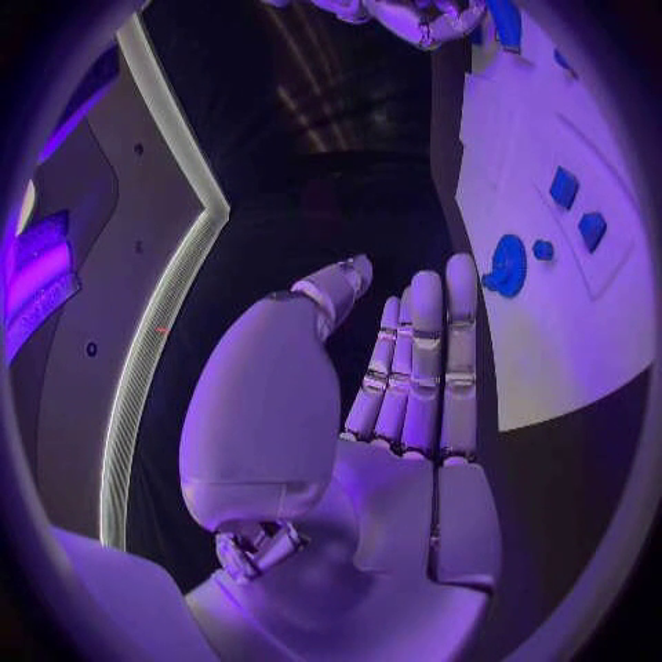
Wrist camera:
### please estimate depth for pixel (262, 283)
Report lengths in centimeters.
approximately 84.7 centimeters

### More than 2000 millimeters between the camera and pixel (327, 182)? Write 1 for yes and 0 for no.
0

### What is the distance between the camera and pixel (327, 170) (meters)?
approximately 1.011 meters

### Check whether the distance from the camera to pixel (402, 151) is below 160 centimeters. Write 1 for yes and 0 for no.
1

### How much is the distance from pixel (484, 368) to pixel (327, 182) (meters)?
approximately 1.101 meters

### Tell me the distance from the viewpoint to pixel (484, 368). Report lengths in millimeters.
approximately 243 millimeters

